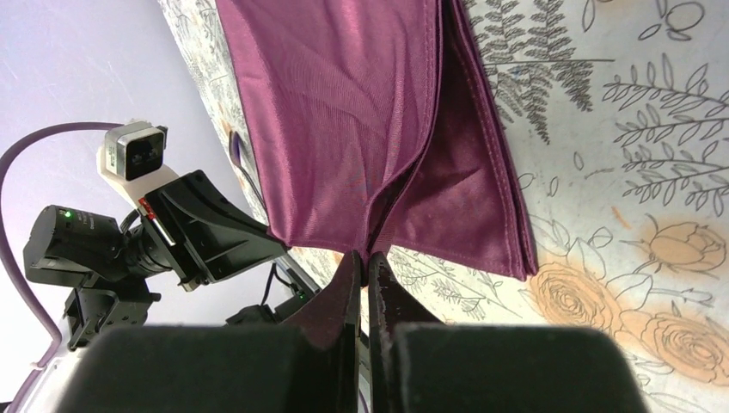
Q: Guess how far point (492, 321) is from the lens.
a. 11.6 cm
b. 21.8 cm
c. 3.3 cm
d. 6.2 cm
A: b
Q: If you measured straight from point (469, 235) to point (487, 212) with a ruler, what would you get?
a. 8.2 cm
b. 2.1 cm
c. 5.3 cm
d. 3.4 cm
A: b
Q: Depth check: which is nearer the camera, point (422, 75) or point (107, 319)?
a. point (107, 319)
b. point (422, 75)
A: b
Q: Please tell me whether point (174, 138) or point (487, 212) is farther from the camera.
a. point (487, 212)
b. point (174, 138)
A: b
